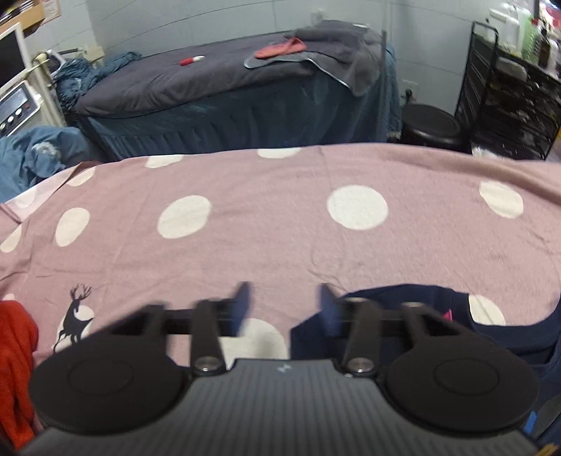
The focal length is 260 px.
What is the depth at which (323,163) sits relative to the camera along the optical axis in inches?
12.75

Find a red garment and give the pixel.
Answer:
(14,351)

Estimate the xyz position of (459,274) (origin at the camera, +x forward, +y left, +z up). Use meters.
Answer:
(0.201, -0.165, -0.044)

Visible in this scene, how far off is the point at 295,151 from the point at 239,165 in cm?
8.0

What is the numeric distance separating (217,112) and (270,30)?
0.710 metres

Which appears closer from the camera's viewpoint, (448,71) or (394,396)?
(394,396)

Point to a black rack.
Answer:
[508, 105]

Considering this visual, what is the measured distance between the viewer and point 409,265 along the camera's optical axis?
0.217 metres

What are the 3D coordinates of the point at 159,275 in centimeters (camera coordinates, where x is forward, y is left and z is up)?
(23.7, 12.4, -4.7)

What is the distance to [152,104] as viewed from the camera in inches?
29.39

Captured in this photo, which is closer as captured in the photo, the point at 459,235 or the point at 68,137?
the point at 459,235

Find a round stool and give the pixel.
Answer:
(430, 126)

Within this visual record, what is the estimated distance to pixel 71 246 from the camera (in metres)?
0.270

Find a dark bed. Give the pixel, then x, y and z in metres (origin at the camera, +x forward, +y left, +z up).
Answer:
(196,80), at (0.660, 0.262, 0.442)

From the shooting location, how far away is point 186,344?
179mm

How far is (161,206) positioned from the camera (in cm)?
30.2

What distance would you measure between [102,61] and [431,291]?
7.166ft

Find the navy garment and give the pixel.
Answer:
[508, 336]

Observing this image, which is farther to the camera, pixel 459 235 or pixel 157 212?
pixel 157 212

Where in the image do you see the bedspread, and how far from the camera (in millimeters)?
[280, 227], 263 millimeters

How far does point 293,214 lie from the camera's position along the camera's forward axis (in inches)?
10.73

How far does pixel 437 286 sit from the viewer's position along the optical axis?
185 millimetres
